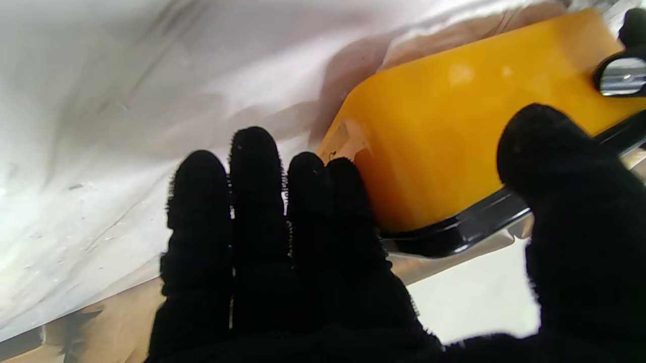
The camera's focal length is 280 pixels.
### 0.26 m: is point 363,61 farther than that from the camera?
No

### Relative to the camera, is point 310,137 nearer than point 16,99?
No

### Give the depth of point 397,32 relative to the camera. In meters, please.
0.119 m

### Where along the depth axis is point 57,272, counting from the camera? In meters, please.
0.240 m

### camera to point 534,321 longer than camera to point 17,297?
Yes

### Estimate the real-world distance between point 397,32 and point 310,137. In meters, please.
0.086 m

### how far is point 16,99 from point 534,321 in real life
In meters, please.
0.634 m

